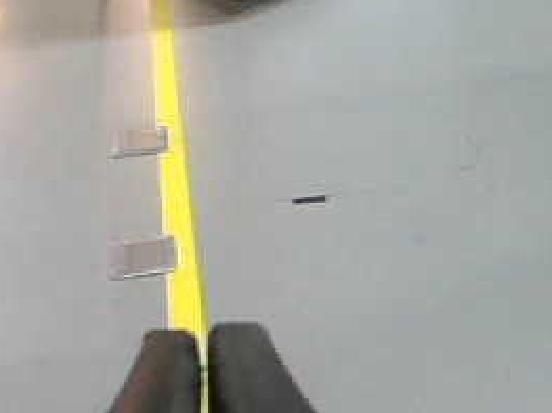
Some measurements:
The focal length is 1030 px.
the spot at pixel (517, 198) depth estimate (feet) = 6.0
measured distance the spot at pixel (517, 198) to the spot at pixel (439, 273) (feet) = 0.9
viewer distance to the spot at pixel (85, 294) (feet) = 5.5
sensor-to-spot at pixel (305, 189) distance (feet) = 6.2
